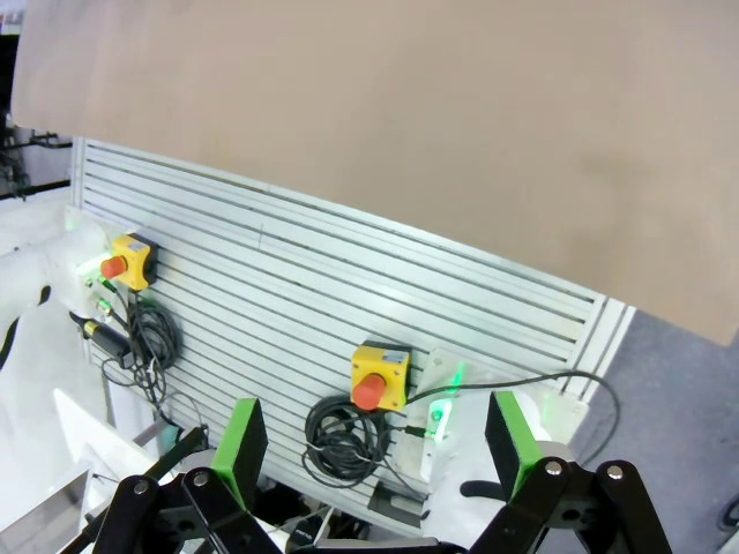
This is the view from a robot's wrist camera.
Q: How much jaw opening does the red button @ (367, 392) require? (in millimetres) Answer in JSON.
A: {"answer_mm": 47}
Q: Depth to the red button @ (367, 392), please. (in millimetres) Answer in JSON.
A: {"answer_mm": 520}
